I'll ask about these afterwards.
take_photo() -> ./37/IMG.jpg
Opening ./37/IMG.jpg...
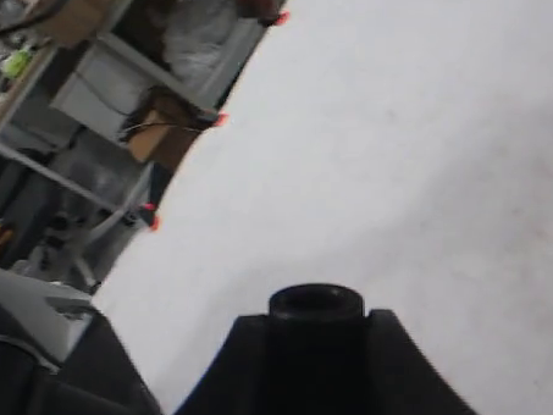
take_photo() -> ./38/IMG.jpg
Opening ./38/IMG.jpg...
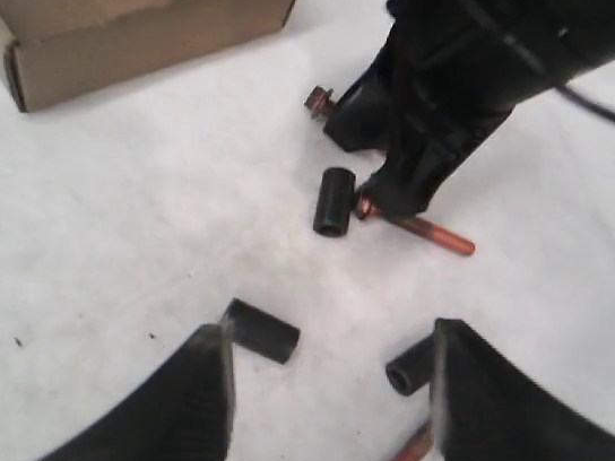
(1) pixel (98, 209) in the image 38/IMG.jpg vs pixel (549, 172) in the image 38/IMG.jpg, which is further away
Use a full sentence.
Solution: Between pixel (98, 209) in the image 38/IMG.jpg and pixel (549, 172) in the image 38/IMG.jpg, the one lying at greater depth is pixel (549, 172) in the image 38/IMG.jpg.
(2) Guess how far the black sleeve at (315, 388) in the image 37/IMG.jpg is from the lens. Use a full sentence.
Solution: Along the camera's viewing axis, the black sleeve at (315, 388) in the image 37/IMG.jpg is 10.4 centimeters out.
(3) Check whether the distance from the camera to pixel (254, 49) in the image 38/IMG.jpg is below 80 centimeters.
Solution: yes
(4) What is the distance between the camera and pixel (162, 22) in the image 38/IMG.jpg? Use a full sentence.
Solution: The depth at pixel (162, 22) in the image 38/IMG.jpg is 27.5 centimeters.
